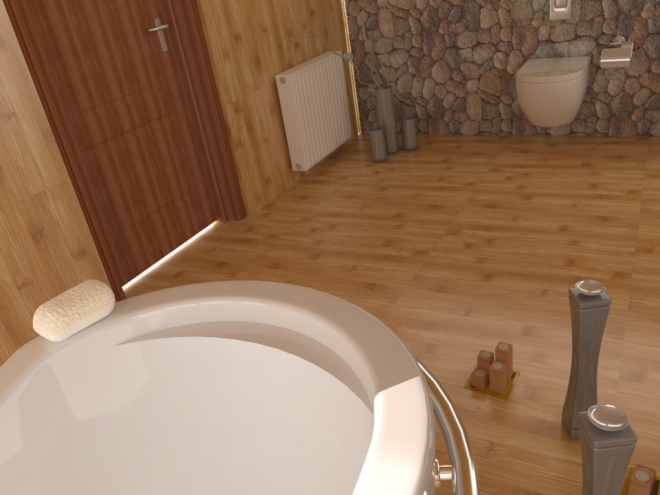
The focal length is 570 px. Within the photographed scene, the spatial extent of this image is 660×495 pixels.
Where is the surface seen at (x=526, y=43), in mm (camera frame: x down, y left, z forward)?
(-1284, -1239, 3598)

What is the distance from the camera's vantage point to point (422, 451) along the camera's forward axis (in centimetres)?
77

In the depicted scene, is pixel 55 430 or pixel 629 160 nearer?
pixel 55 430

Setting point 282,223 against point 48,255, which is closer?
point 48,255

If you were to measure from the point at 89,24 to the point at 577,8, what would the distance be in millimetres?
2699

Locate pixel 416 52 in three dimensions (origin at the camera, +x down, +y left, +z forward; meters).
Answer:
(-1.35, -0.60, 3.95)

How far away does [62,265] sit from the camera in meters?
2.29

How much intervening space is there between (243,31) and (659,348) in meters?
2.50

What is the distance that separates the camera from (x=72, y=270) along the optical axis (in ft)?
7.66

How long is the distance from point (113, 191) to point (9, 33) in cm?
83

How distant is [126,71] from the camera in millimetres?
2663

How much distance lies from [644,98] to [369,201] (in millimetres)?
1784

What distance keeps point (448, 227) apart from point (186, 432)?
1.88 metres

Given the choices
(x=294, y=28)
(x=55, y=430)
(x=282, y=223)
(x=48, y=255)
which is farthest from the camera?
(x=294, y=28)

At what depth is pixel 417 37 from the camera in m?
3.90

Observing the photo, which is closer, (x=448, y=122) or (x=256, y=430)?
(x=256, y=430)

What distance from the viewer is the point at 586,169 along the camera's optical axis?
324cm

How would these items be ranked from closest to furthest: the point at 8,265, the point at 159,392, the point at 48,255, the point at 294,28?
1. the point at 159,392
2. the point at 8,265
3. the point at 48,255
4. the point at 294,28

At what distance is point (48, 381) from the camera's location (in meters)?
1.13

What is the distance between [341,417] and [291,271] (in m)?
1.60

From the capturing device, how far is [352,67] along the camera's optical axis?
13.9ft

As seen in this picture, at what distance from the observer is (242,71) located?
3.16m

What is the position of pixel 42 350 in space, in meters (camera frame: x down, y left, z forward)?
(0.20, 0.57, 1.13)
